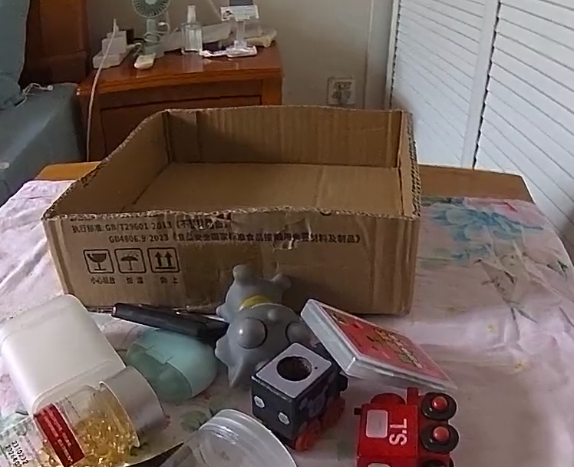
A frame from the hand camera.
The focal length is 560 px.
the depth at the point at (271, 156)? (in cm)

Around 58.8 centimeters

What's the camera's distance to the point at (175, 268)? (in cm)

Around 37.5 centimeters

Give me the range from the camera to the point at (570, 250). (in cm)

Around 63.9 centimeters

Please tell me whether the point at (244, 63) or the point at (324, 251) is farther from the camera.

The point at (244, 63)

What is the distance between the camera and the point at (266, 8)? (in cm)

Around 156.0 centimeters

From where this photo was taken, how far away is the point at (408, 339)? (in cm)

Around 34.1 centimeters

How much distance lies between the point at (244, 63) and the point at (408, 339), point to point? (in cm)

Around 109.8 centimeters

